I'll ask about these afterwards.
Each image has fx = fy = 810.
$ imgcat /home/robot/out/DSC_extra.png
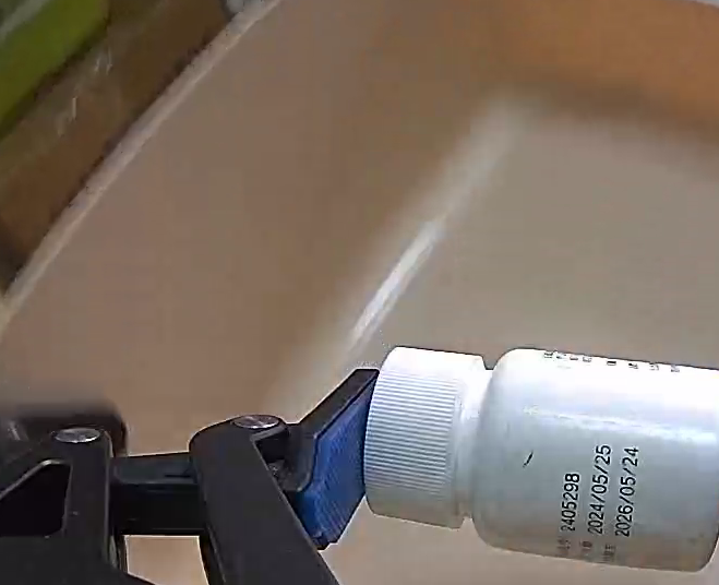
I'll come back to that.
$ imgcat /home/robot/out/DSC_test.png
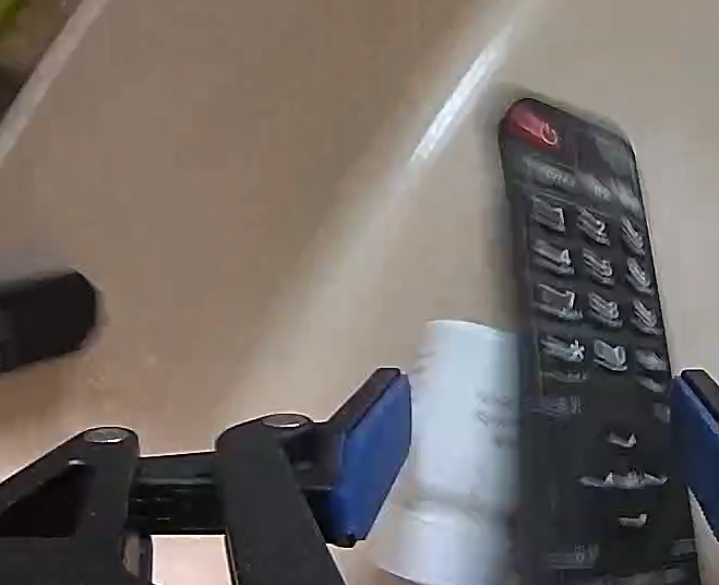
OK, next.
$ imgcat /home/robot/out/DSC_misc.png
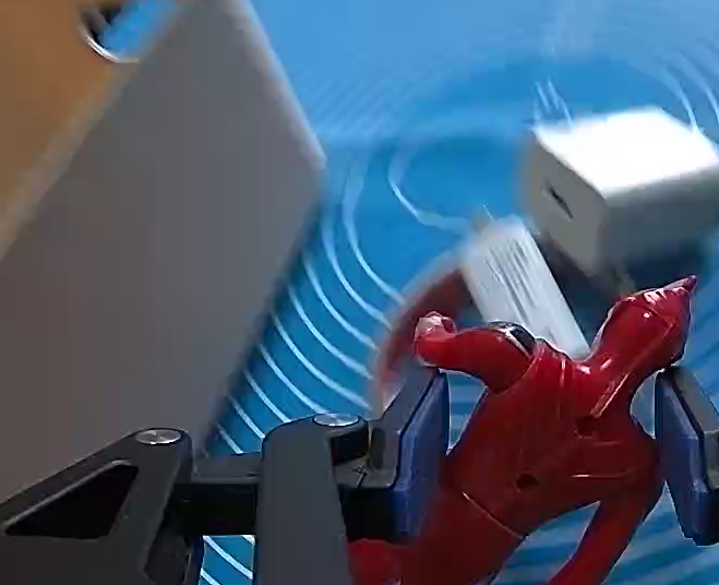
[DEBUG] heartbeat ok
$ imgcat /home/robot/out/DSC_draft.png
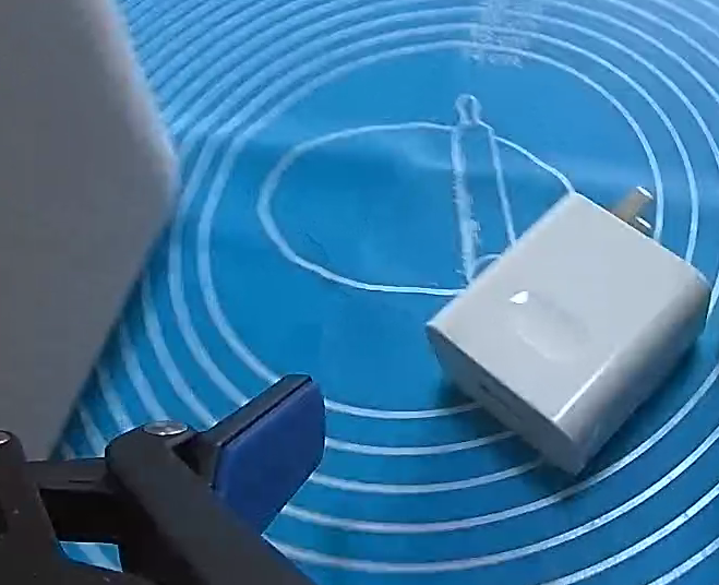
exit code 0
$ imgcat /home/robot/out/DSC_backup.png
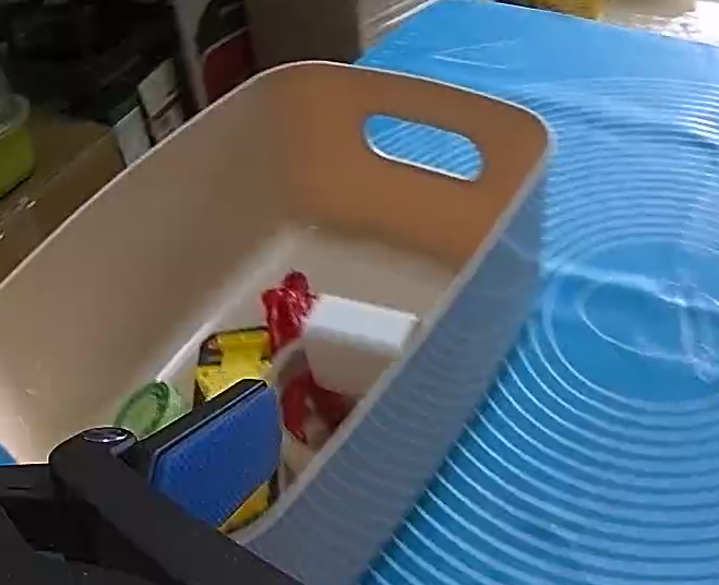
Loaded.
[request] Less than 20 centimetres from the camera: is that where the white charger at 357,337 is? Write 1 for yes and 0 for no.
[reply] 0
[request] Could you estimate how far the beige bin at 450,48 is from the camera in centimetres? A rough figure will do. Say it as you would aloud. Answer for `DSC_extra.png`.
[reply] twenty-eight centimetres
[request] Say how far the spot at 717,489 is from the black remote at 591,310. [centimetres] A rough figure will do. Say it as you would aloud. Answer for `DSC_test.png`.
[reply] ten centimetres
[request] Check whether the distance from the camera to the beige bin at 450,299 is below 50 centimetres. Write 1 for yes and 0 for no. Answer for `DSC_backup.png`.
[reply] 1
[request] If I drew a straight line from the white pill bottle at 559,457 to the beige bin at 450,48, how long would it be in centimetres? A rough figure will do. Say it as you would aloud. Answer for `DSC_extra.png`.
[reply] twenty centimetres
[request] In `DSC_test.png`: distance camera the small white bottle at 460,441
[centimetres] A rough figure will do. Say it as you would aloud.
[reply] twenty centimetres
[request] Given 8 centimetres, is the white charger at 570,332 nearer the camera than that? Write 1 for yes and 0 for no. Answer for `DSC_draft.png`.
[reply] 0
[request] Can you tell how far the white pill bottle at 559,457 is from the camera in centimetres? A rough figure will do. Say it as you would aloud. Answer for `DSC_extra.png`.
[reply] eleven centimetres
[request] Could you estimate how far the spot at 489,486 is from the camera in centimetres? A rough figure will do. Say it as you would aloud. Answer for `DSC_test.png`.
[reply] twenty centimetres
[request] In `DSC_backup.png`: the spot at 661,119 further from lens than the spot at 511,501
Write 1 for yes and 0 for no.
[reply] 1
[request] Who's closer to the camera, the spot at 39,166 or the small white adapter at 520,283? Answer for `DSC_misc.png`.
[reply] the small white adapter at 520,283
